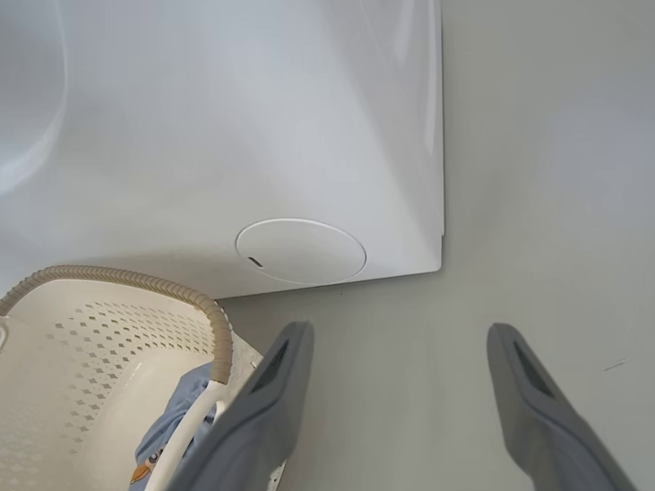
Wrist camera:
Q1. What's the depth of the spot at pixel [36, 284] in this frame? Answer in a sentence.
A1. The camera is 40.0 centimeters from the spot at pixel [36, 284].

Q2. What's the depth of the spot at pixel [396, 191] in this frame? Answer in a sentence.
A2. The camera is 27.6 centimeters from the spot at pixel [396, 191].

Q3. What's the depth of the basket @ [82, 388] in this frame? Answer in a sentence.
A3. The camera is 47.8 centimeters from the basket @ [82, 388].

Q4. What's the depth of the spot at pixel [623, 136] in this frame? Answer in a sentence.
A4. The camera is 37.7 centimeters from the spot at pixel [623, 136].

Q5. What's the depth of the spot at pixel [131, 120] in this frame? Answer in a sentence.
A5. The camera is 24.5 centimeters from the spot at pixel [131, 120].

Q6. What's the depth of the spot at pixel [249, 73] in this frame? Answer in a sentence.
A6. The camera is 20.8 centimeters from the spot at pixel [249, 73].

